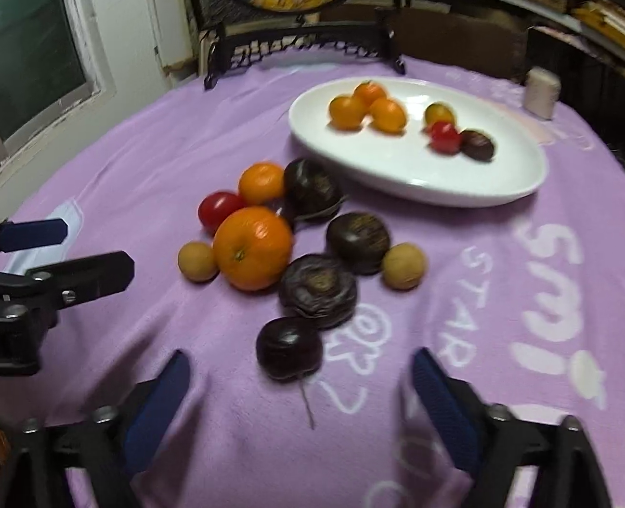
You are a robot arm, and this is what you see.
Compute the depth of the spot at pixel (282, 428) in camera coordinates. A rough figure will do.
From the lens, the spot at pixel (282, 428) is about 117 mm away.
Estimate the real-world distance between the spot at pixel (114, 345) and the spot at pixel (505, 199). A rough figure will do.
The Euclidean distance from the spot at pixel (114, 345) to the spot at pixel (505, 199) measures 271 mm.
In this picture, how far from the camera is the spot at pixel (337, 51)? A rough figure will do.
In camera coordinates, the spot at pixel (337, 51) has a depth of 511 mm.
